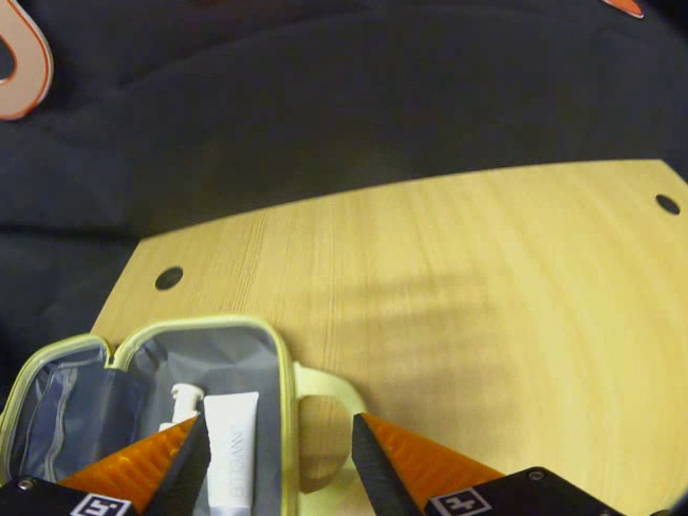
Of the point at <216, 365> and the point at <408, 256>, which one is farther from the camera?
I think the point at <408, 256>.
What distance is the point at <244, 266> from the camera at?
Roughly 47.5 cm from the viewpoint.
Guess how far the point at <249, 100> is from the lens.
Estimated at 41.5 cm.
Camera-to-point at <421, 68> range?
It's 39.6 cm away.
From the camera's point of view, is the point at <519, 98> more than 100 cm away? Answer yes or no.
No.
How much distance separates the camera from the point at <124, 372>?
It's about 27.9 cm away.
